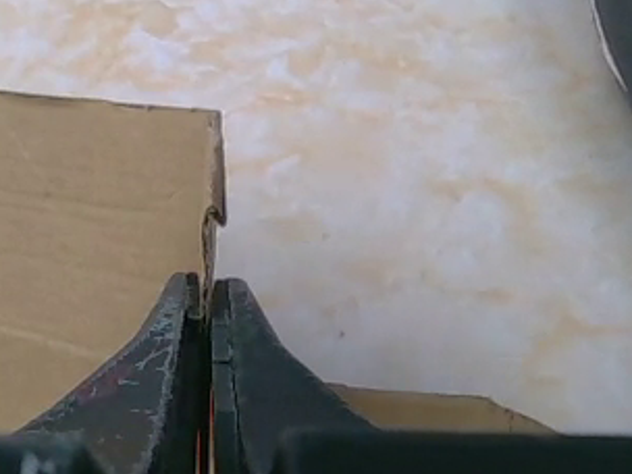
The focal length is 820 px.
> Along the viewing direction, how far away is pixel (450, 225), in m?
0.388 metres.
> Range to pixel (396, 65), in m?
0.442 metres.
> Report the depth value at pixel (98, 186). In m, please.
0.185 metres.
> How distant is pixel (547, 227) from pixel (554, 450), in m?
0.360 metres.
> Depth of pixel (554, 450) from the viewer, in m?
0.035 metres.
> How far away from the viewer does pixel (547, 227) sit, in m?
0.382 metres.
